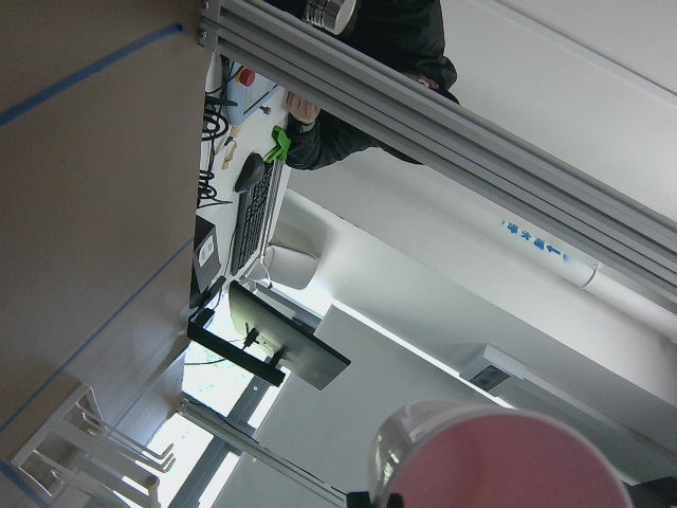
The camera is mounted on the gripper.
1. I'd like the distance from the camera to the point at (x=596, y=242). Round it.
49 centimeters
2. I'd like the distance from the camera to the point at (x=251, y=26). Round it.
48 centimeters
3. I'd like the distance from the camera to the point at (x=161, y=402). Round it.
121 centimeters
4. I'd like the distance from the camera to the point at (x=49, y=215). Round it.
45 centimeters
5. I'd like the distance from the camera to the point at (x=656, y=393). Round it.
235 centimeters
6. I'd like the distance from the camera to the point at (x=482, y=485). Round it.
24 centimeters
